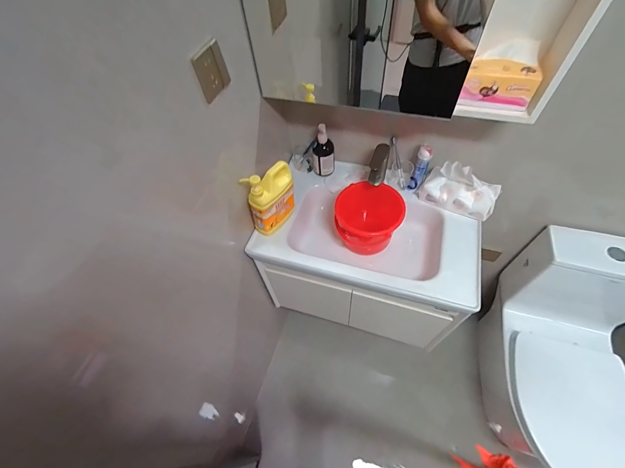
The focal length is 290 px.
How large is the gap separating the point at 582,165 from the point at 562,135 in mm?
135

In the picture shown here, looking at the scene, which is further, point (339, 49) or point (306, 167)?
point (339, 49)

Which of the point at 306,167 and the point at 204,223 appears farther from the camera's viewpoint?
the point at 306,167

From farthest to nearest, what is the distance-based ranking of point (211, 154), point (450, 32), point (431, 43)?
point (431, 43), point (450, 32), point (211, 154)

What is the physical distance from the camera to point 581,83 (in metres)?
1.035

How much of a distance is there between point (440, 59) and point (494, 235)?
85.7cm

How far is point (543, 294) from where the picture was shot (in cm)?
110.9

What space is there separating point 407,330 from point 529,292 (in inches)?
22.74

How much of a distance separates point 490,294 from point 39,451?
63.43 inches

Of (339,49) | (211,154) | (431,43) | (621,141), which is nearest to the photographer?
(211,154)

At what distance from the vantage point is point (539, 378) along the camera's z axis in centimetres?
110.7

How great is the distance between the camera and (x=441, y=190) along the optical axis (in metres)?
0.927

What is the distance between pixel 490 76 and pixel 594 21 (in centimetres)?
16.9

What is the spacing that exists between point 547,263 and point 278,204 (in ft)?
3.059

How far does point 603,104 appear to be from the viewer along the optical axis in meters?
1.014

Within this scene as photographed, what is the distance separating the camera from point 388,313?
1.519 metres

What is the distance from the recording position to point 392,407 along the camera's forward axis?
4.748 feet

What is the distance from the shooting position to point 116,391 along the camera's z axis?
26.78 inches

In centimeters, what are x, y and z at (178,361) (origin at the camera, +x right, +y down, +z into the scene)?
(-37.6, 35.7, 81.5)

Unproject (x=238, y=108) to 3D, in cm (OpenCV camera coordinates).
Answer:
(-18.3, -31.3, 72.4)

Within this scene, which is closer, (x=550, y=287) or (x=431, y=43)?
(x=550, y=287)

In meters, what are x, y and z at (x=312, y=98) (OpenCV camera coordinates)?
(0.001, -0.478, 1.030)

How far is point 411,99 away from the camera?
1538mm
